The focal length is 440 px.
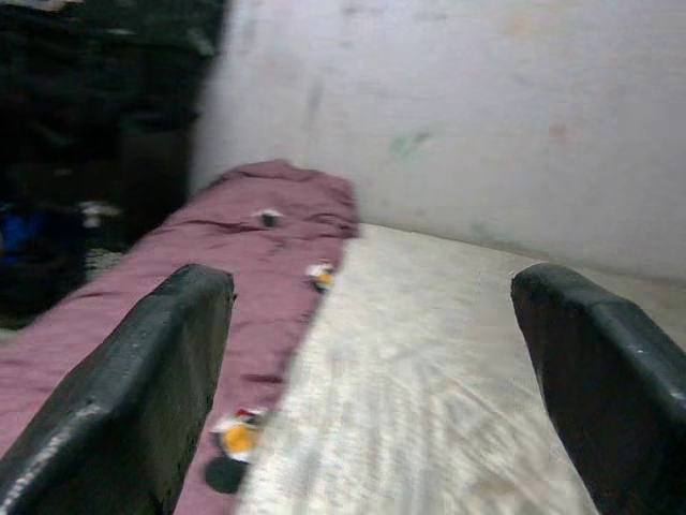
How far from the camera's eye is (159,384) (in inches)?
2.49

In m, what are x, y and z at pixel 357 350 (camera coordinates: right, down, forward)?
(0.026, 0.171, 0.767)

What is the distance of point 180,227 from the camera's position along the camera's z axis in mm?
1041

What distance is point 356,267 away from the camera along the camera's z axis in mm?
1065

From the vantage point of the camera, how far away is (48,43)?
949 mm

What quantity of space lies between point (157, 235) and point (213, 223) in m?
0.133

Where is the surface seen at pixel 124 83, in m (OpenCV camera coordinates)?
(-0.484, -0.377, 0.967)

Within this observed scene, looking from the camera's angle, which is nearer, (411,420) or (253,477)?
(253,477)

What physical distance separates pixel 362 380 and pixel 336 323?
0.524ft

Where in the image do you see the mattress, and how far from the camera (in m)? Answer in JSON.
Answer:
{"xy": [429, 353], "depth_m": 0.788}

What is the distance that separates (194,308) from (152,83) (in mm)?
1087

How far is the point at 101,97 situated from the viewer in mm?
966

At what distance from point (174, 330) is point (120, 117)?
1.090 metres

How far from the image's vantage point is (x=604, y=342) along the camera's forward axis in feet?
0.228

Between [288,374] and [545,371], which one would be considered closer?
[545,371]

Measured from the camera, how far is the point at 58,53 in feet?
3.120

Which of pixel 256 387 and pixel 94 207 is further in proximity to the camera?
pixel 94 207

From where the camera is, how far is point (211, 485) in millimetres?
475
